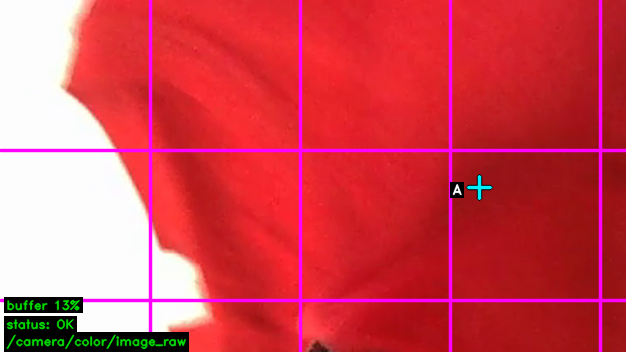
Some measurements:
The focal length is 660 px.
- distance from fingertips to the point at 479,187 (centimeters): 6.3
